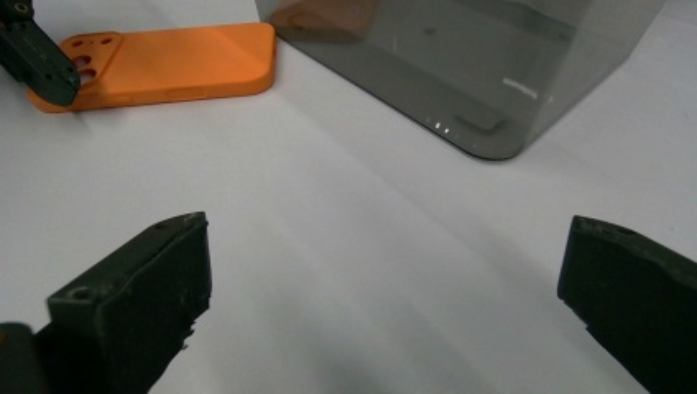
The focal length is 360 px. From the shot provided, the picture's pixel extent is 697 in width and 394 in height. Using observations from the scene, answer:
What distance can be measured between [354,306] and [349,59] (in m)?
0.170

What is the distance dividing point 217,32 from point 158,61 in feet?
0.156

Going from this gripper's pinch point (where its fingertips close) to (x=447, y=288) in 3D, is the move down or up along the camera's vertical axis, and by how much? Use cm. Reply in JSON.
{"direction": "down", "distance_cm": 3.0}

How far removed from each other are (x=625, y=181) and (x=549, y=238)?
0.186ft

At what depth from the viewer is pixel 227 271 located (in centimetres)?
15.1

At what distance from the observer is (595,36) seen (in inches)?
6.09

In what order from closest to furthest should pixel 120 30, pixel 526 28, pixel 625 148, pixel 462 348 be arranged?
pixel 462 348 < pixel 625 148 < pixel 526 28 < pixel 120 30

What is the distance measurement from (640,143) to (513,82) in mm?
74

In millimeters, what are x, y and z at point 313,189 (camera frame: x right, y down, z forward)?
(-17, -4, 176)

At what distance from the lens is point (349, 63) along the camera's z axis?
240 millimetres

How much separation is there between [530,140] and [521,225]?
0.054 m

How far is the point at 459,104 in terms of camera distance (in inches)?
8.27

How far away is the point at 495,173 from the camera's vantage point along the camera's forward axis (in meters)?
0.178

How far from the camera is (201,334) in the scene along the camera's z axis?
135 millimetres

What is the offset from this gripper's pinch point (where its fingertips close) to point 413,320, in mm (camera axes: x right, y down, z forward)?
(16, 40, 23)

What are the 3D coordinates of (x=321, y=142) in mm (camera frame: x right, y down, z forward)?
(-15, -30, 197)

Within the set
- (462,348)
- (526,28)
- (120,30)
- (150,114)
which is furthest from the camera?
(120,30)

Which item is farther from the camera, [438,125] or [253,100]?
[253,100]

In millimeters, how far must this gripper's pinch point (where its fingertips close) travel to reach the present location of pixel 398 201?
60

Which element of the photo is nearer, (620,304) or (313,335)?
(620,304)

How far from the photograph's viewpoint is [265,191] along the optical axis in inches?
6.98

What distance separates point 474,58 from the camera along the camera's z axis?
0.239 meters

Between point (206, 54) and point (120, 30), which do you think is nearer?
point (206, 54)

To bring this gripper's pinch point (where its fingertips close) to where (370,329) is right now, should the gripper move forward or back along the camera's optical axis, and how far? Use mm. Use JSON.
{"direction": "forward", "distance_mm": 21}

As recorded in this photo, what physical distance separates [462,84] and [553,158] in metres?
0.072

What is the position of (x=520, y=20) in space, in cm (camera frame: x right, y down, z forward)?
(12.9, -13.3, 26.7)

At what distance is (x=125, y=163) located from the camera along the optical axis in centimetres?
19.5
